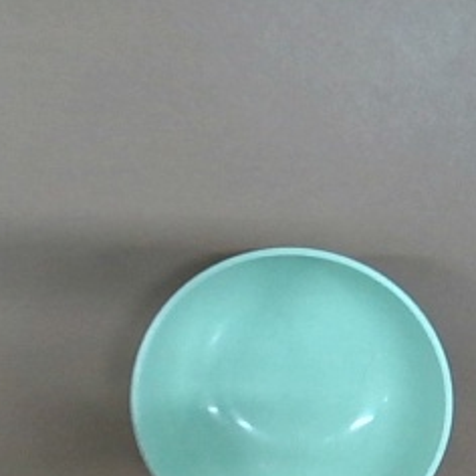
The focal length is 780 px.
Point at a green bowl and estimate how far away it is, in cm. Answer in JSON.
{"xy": [293, 390], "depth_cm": 37.7}
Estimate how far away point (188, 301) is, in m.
0.34
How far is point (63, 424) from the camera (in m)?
0.39
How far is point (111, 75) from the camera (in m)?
0.35
